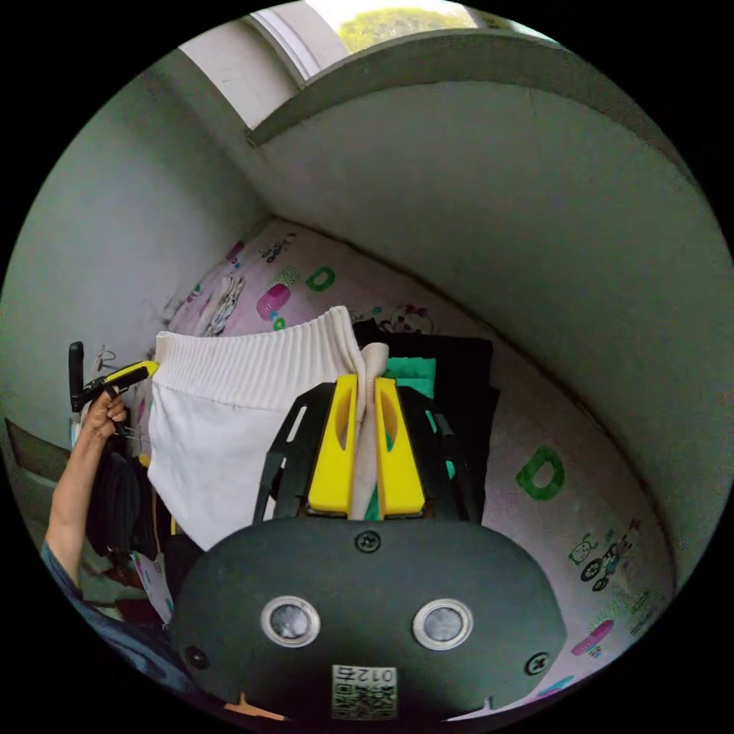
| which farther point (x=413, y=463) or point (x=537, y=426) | Point (x=537, y=426) |
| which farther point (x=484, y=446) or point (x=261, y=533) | Point (x=484, y=446) |
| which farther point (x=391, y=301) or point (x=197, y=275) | Point (x=197, y=275) |
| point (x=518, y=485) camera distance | 26 cm |
